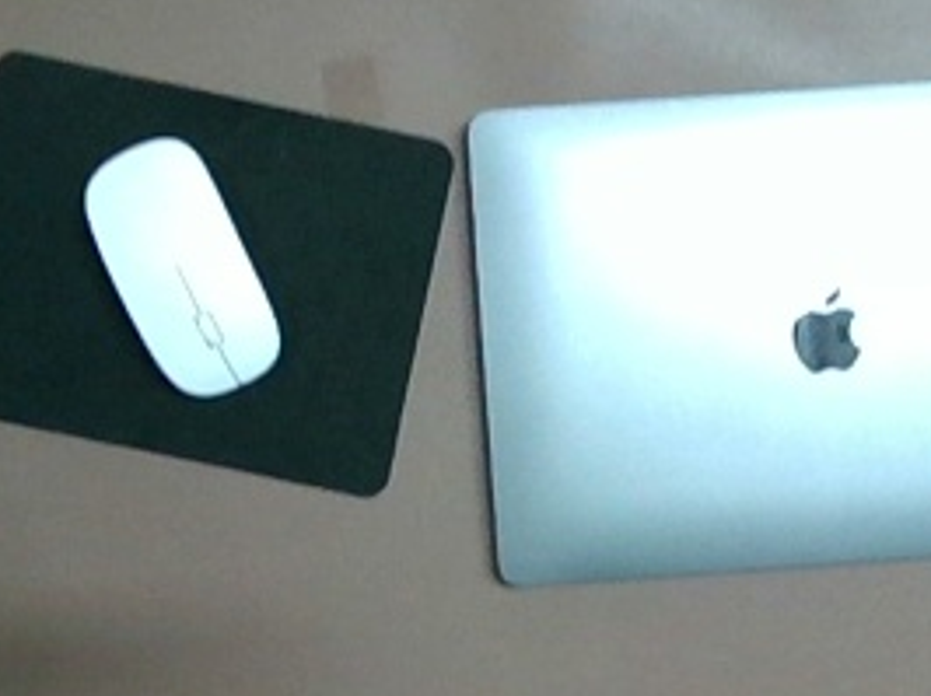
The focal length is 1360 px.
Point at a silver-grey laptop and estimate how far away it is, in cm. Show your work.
Location: (806, 330)
Opposite edges: (807, 93), (836, 561)
Size in pixels = sqrt((836 - 807)**2 + (561 - 93)**2) = 469 px
Real size ~ 20.9 cm
Distance from the camera = focal length * real size / size in pixels = 1360 * 20.9 / 469 = 60.6 cm
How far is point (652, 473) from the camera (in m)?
0.611
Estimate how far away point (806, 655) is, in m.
0.627
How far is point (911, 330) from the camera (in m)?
0.606
